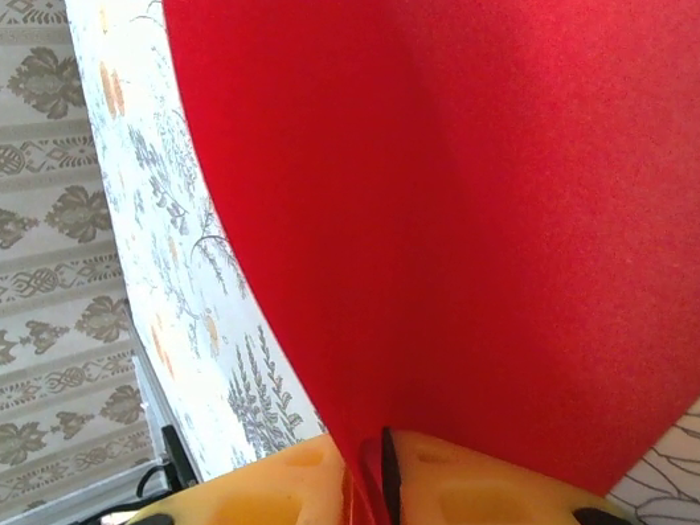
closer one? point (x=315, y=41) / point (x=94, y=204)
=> point (x=315, y=41)
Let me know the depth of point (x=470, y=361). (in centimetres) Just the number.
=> 7.6
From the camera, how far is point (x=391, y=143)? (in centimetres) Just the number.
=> 7.5
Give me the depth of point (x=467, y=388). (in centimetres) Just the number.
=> 7.7
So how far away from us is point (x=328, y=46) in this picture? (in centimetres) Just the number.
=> 7.3
